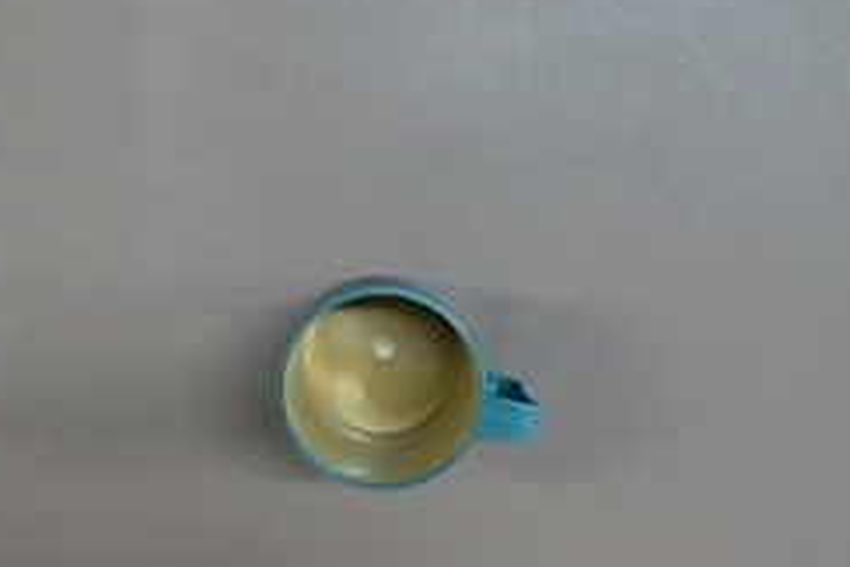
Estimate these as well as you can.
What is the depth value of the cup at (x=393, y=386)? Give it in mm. 626 millimeters
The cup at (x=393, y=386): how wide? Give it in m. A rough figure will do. 0.09 meters
